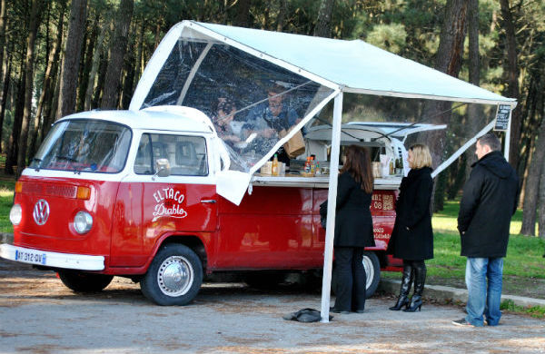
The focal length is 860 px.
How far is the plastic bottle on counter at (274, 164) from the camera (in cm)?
1053.9
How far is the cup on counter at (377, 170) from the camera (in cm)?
1206.2
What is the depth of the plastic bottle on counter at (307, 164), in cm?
1111.7
